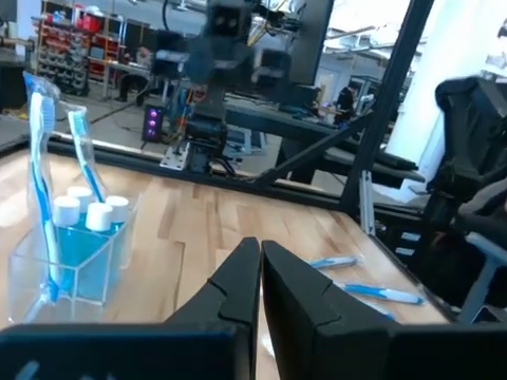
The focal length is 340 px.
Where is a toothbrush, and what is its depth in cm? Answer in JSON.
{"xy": [41, 115], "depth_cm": 26.0}
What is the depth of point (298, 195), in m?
0.80
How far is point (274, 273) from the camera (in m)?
0.09
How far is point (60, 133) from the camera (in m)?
0.80
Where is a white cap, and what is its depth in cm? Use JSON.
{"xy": [64, 204], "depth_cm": 31.3}
